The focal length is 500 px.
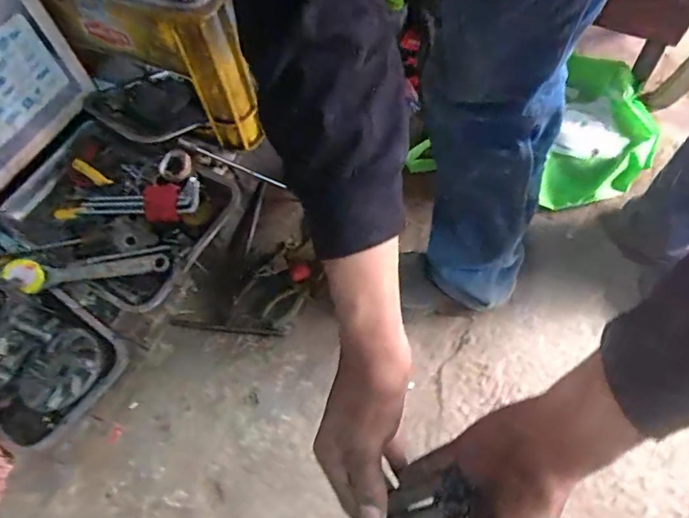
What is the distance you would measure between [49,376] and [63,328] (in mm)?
74

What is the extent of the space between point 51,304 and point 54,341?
7.0 cm

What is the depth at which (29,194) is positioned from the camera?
83.1cm

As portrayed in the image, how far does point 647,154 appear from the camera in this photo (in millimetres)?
900

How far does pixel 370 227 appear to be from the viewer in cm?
31.6

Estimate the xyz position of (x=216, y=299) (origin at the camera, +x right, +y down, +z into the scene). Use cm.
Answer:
(-22.4, 7.2, 87.7)

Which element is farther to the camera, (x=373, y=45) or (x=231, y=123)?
(x=231, y=123)

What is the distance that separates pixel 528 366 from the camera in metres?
0.80

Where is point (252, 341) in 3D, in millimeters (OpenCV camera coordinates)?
(-153, 137, 831)

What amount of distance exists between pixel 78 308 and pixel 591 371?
0.69m

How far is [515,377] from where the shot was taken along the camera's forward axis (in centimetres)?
79.1

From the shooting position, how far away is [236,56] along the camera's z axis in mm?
747

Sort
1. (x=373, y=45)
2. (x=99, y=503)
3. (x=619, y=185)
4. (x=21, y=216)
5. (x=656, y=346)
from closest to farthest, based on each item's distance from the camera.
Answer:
(x=656, y=346)
(x=373, y=45)
(x=99, y=503)
(x=21, y=216)
(x=619, y=185)

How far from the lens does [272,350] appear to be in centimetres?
82.0

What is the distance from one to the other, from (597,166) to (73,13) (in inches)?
37.53

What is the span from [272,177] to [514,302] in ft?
1.58

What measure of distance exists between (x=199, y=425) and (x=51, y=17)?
26.91 inches

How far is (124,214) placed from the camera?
779 mm

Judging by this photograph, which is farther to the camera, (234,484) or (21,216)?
(21,216)

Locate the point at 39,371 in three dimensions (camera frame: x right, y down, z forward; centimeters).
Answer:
(-39.6, 14.7, 65.1)

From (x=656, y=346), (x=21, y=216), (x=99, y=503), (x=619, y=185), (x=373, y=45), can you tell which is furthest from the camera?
(x=619, y=185)

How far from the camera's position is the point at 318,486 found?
2.412ft
